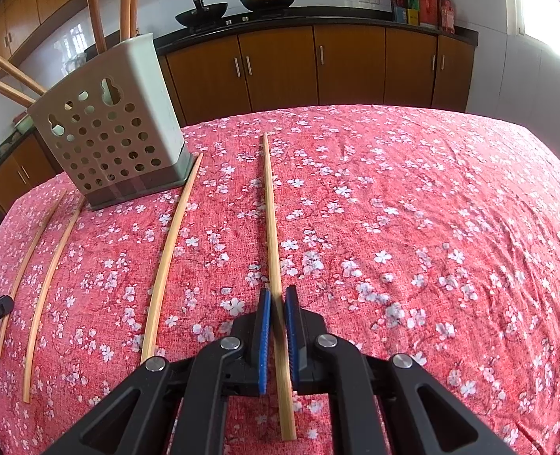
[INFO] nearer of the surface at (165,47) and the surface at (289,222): The surface at (289,222).
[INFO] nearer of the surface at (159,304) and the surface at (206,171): The surface at (159,304).
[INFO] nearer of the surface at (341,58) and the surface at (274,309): The surface at (274,309).
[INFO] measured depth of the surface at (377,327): 0.113 meters.
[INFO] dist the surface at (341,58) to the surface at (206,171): 1.265 meters.
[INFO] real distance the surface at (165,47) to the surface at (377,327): 1.401 meters.
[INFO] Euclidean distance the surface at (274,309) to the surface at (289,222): 0.066 meters.
